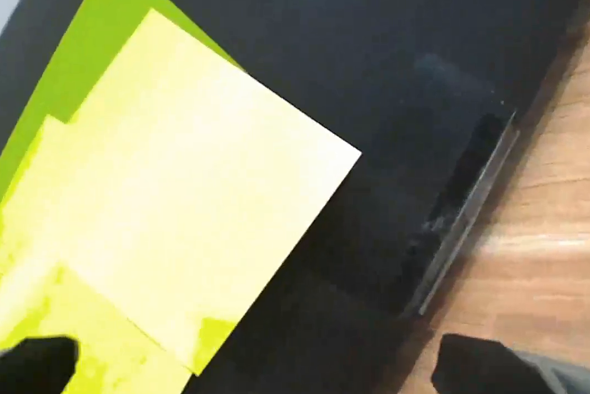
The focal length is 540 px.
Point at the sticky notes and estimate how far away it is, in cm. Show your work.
Location: (152, 208)
Endpoints: (13, 131), (252, 304)
Size in pixels = √((252 − 13)² + (304 − 131)²) = 295 px
Physical size ≈ 8.9 cm
Depth = focal length × physical size ÷ size in pixels = 540 × 8.9 ÷ 295 = 16.3 cm
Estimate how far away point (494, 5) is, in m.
0.161
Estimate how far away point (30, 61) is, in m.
0.159
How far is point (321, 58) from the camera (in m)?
0.160
